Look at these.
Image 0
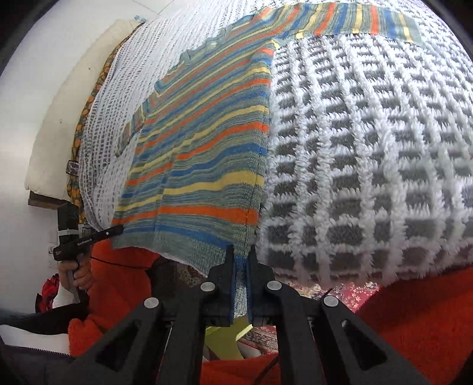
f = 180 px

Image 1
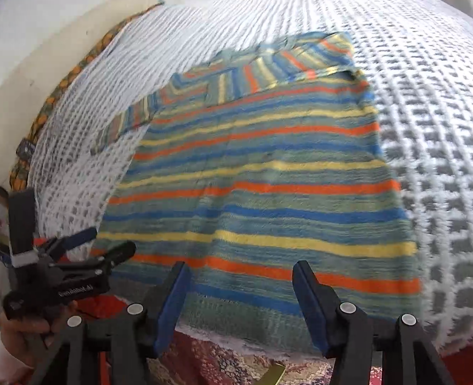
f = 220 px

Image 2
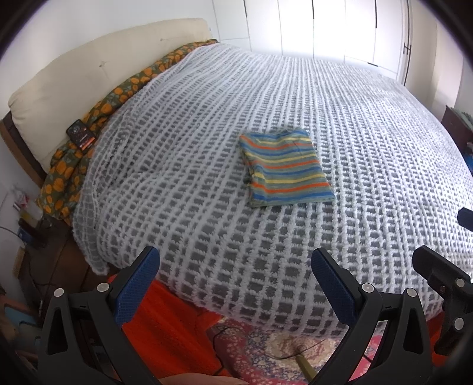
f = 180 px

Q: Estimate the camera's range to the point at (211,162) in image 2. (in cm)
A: 46.0
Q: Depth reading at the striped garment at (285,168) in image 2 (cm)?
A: 41.4
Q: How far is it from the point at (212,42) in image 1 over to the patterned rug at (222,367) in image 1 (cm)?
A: 102.1
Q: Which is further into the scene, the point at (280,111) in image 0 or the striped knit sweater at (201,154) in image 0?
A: striped knit sweater at (201,154) in image 0
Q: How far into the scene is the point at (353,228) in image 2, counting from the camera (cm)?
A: 30.1
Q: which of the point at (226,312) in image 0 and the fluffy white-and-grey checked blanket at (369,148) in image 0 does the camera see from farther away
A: fluffy white-and-grey checked blanket at (369,148) in image 0
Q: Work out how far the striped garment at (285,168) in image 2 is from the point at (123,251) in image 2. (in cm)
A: 40.5
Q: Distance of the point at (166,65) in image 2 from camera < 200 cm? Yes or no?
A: Yes.
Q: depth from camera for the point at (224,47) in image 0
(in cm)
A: 29.9
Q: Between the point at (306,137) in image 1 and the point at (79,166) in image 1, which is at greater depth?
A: point at (79,166) in image 1
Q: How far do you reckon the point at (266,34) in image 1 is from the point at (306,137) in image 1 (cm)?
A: 43.3
